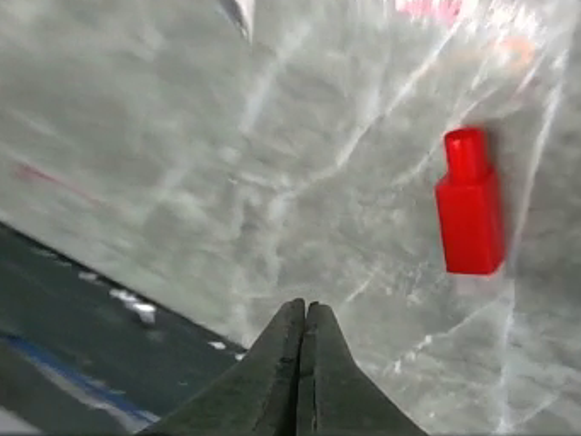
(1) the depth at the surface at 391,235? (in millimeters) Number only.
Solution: 181
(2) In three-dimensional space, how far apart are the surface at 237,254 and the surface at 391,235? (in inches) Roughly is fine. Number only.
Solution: 2
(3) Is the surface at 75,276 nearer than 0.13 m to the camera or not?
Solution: no
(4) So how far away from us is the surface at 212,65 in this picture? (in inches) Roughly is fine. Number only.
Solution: 7
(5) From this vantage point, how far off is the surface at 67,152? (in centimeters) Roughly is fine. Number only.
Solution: 24
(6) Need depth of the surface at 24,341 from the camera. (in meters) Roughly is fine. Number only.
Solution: 0.31
